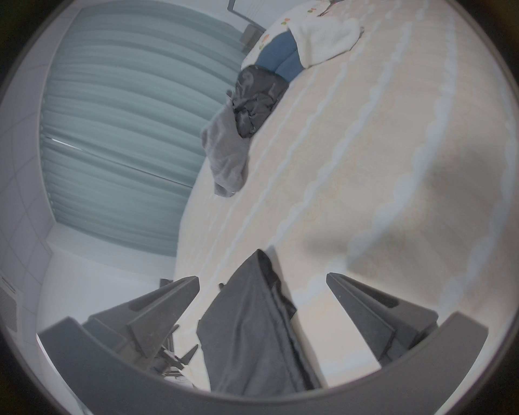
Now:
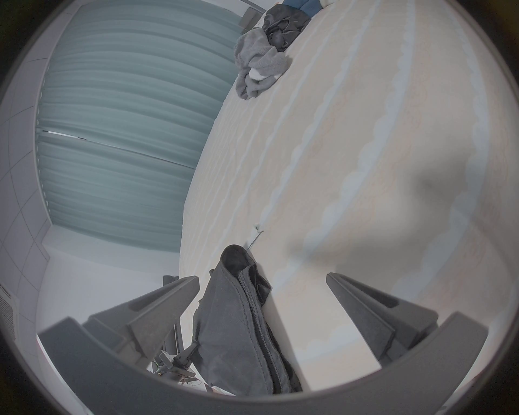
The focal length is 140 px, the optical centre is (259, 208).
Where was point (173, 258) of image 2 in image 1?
[170, 263]
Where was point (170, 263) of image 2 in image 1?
[168, 267]
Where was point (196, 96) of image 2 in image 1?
[194, 119]
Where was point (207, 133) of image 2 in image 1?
[204, 155]
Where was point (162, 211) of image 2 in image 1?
[161, 221]
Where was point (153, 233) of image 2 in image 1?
[152, 239]
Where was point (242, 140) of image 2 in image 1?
[210, 236]
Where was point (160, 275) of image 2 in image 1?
[158, 279]
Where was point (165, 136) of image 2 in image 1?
[165, 156]
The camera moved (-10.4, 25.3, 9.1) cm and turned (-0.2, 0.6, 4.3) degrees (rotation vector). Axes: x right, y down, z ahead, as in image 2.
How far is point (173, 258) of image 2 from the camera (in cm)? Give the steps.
Match in image 1: (170, 263)
Lens distortion: too large to triangulate
Depth ≈ 211.8 cm
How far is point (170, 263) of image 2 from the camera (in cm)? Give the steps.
Match in image 1: (168, 267)
Lens distortion: too large to triangulate
Depth ≈ 203.3 cm
